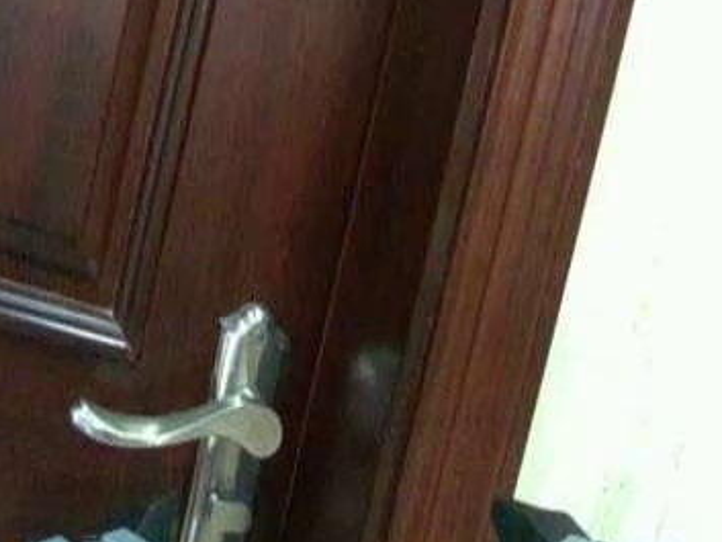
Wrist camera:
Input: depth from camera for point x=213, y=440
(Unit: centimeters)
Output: 38.6
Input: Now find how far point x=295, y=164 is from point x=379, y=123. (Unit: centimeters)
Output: 5.5
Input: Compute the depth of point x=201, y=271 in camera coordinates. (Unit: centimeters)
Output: 38.8
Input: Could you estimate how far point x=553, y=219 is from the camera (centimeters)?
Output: 35.2
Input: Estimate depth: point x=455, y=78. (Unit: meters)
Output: 0.365
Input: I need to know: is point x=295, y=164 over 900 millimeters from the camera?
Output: Nope.
